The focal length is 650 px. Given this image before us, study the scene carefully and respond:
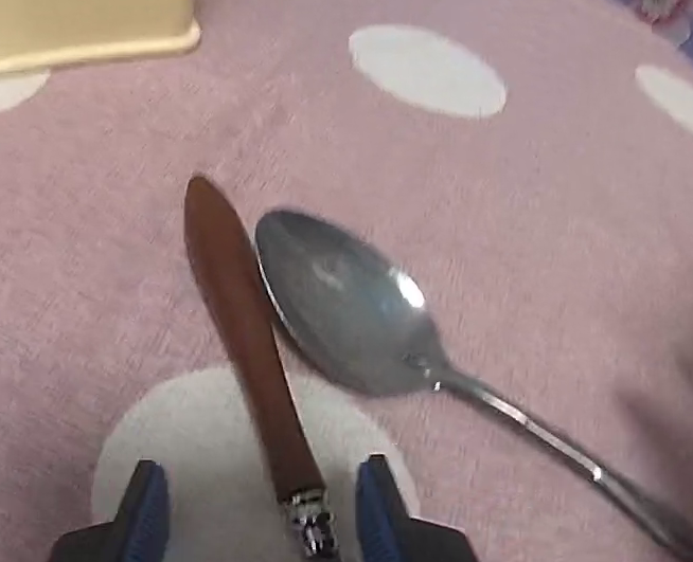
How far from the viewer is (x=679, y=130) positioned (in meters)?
0.302

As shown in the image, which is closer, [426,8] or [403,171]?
[403,171]

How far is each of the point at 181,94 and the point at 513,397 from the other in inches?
5.75

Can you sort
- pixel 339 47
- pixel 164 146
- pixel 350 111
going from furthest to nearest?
pixel 339 47, pixel 350 111, pixel 164 146

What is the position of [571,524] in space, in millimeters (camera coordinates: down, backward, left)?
(58, -143, -56)

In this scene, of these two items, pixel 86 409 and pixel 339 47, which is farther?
pixel 339 47

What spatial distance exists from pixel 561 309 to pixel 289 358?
8.7 centimetres

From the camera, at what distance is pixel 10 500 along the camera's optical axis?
0.372ft

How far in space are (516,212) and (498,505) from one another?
10.6cm

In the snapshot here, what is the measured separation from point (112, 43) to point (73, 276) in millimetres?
108

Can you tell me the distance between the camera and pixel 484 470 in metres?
0.147

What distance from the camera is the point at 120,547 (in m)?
0.083

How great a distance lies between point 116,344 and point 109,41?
0.425 feet

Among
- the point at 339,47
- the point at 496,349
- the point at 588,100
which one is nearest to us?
the point at 496,349

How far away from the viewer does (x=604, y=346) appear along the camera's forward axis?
7.27 inches

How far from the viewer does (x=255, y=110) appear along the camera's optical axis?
0.216 metres

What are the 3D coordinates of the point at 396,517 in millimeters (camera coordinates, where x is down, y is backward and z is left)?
(37, -98, -9)

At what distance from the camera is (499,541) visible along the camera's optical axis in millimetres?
136

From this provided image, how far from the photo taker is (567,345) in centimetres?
18.1

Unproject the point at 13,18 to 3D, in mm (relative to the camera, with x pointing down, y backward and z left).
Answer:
(-92, -188, 111)

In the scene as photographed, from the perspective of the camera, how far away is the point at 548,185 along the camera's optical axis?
0.230 m

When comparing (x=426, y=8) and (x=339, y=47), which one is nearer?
(x=339, y=47)

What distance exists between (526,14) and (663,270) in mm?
196
